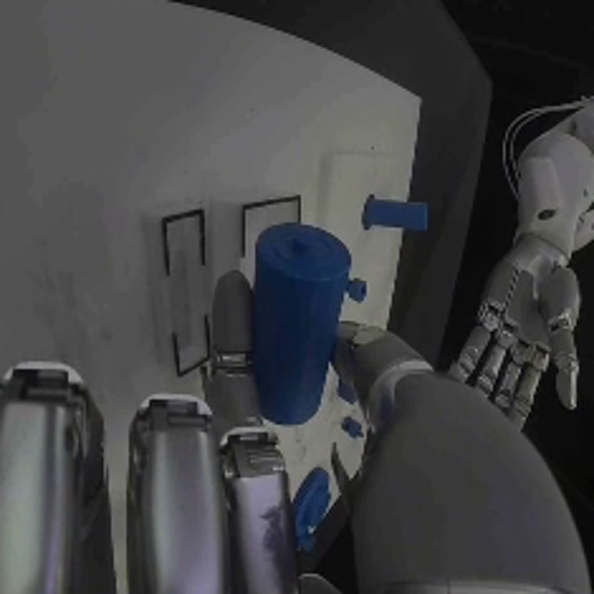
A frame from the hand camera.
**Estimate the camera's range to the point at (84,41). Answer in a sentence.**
The point at (84,41) is at a depth of 9.1 cm.

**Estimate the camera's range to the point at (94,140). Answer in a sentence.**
The point at (94,140) is at a depth of 10.3 cm.

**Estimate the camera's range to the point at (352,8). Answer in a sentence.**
The point at (352,8) is at a depth of 20.2 cm.

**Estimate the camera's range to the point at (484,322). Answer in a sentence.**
The point at (484,322) is at a depth of 32.0 cm.

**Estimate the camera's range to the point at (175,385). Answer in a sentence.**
The point at (175,385) is at a depth of 15.4 cm.

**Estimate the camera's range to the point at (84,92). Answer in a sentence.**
The point at (84,92) is at a depth of 9.6 cm.

